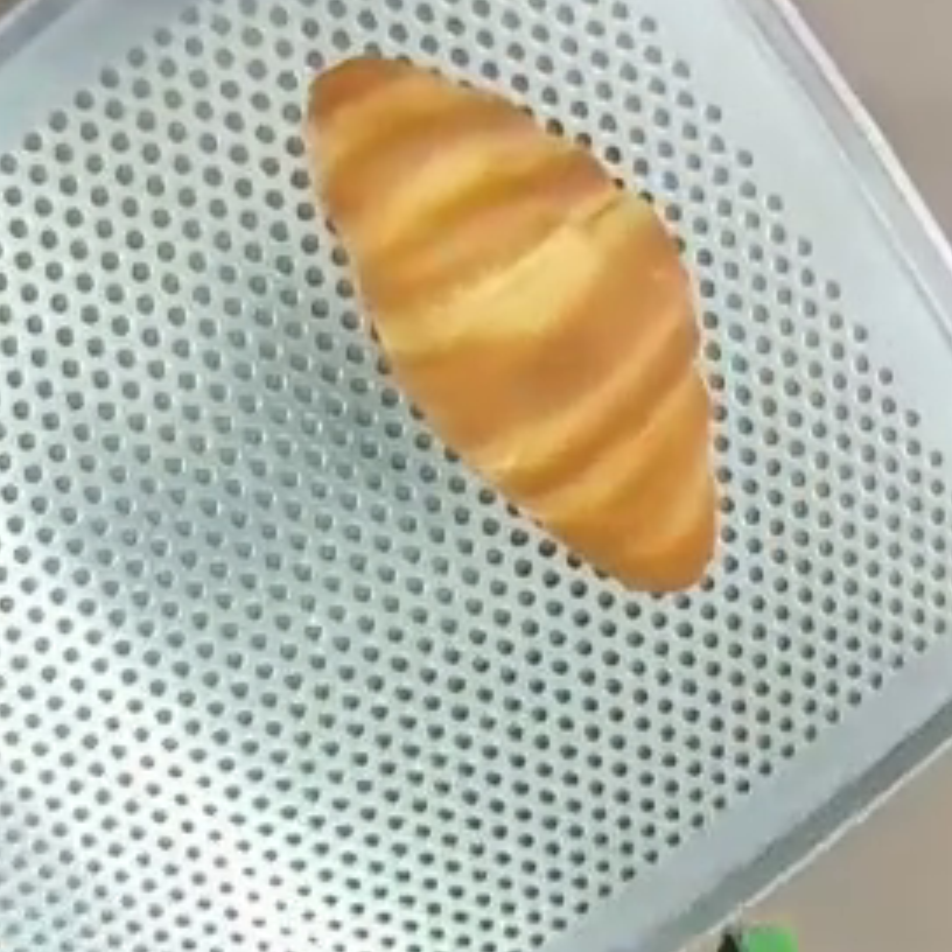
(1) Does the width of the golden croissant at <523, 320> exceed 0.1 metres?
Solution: nope
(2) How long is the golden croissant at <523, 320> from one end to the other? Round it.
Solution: roughly 0.13 metres
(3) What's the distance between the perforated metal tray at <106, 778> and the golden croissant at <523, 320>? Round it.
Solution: roughly 0.16 metres
